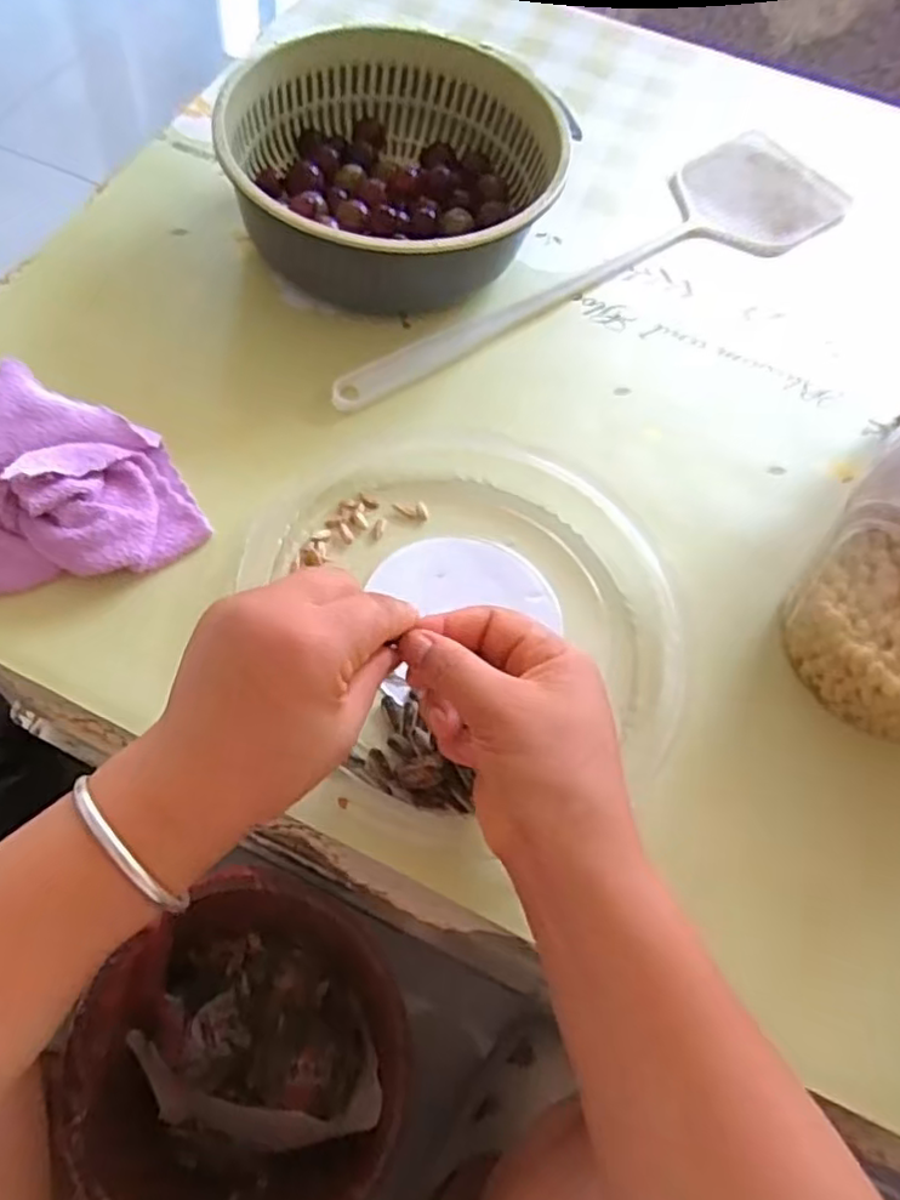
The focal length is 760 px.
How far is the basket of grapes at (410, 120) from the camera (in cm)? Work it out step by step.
Endpoints: (210, 141), (575, 141)
True size: about 24.7 cm
Size in the image = 575 - 210 = 365 px
Depth = focal length * true size / size in the image = 760 * 24.7 / 365 = 51.4 cm
